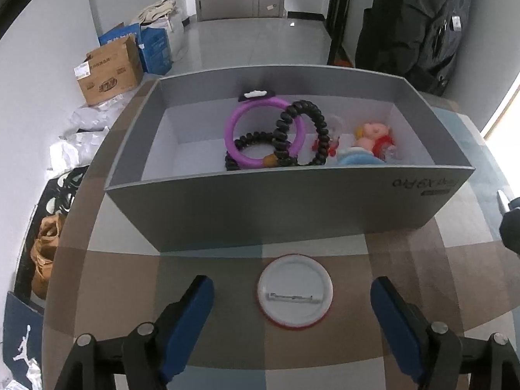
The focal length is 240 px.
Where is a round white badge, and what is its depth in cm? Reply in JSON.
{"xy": [294, 287], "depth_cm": 12.3}
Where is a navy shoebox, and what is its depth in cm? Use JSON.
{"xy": [155, 52], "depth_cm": 81.5}
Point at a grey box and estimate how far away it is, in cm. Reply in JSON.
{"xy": [167, 179], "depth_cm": 7.9}
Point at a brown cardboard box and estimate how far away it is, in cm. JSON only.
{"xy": [112, 79], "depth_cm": 62.6}
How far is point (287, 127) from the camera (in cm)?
13.2
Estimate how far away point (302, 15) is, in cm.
164.4
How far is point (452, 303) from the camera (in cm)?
12.3
